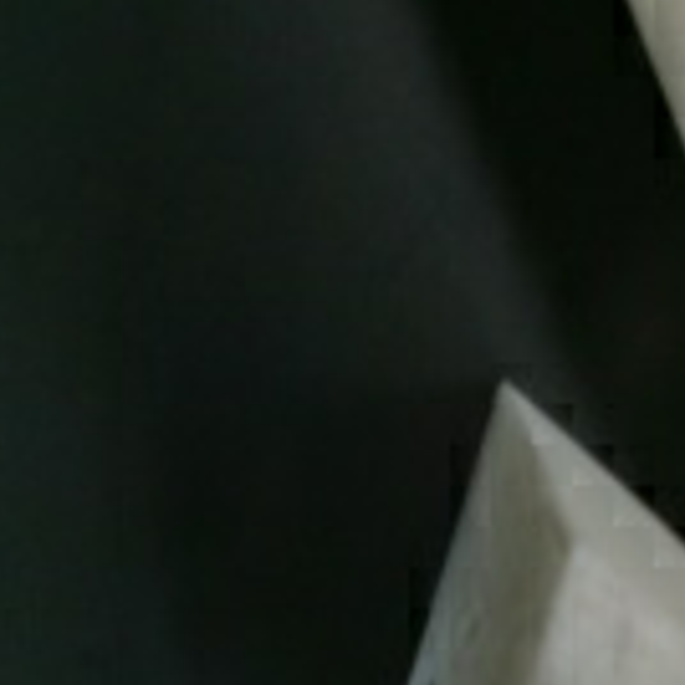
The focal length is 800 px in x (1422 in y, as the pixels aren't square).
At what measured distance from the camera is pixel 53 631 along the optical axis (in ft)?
0.311

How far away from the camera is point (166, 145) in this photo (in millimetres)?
88

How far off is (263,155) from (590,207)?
3.6 centimetres

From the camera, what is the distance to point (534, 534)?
0.239 feet

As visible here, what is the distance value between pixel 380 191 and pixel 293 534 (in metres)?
0.024

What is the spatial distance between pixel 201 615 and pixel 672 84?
0.205 feet

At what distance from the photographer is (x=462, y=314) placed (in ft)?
0.297

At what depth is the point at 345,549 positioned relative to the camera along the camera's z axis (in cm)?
9.4

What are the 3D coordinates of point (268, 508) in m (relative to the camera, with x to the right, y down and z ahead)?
(-0.008, 0.011, 0.093)

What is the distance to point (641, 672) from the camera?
0.066 metres

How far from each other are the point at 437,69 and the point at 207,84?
0.080 feet

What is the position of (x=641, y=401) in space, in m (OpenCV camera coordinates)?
(0.035, 0.004, 0.092)

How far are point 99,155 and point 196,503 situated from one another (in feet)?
0.077

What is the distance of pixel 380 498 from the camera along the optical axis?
0.093 m

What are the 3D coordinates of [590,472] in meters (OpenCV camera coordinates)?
(0.027, 0.008, 0.087)

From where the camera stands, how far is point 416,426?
0.092 m

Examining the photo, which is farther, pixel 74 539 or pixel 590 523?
pixel 74 539

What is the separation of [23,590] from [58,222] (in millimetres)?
24

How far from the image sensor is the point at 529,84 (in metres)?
0.088
